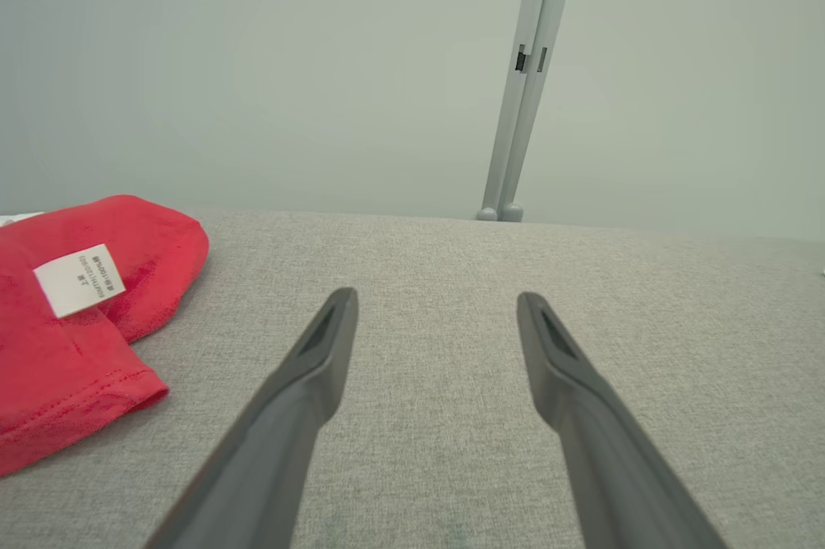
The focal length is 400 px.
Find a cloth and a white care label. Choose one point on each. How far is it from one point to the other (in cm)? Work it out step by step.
Cloth: at (18, 376), depth ~ 15.1 cm
White care label: at (80, 280), depth ~ 17.8 cm
Gap in the image plane ~ 3.8 cm
Depth gap = 17.8 - 15.1 = 2.7 cm
Distance = sqrt(gap in the image plane**2 + depth gap**2) = sqrt(3.8**2 + 2.7**2) = 4.7 cm
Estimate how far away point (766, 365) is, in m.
0.244
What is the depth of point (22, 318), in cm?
16.2
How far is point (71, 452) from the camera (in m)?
0.159
